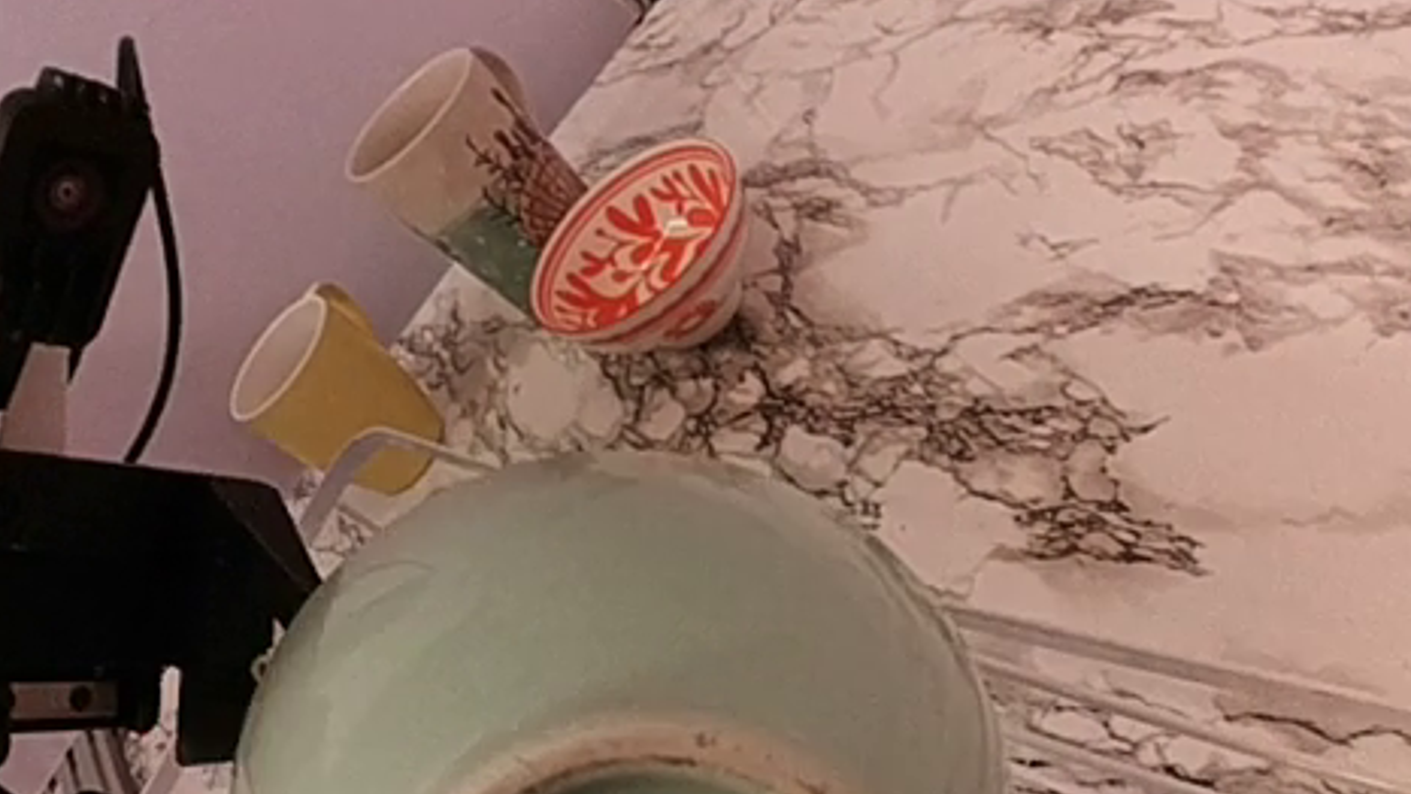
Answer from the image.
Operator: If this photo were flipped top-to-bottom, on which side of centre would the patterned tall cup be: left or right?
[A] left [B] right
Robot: [A]
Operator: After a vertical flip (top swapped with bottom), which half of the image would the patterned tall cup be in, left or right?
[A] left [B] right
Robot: [A]
